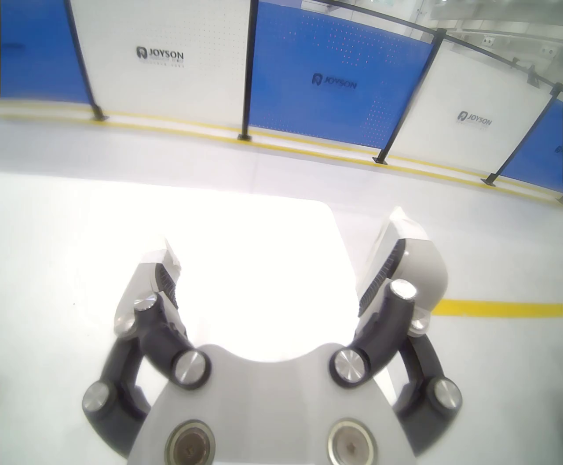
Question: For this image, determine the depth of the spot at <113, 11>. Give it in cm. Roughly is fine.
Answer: 143 cm

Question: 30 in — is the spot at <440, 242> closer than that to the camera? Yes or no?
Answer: No

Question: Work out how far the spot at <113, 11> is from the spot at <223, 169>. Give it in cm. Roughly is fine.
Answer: 146 cm

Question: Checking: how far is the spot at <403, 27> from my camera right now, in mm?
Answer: 1500 mm

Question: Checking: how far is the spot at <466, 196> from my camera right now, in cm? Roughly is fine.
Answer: 202 cm

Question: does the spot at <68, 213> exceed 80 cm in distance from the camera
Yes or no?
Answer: No

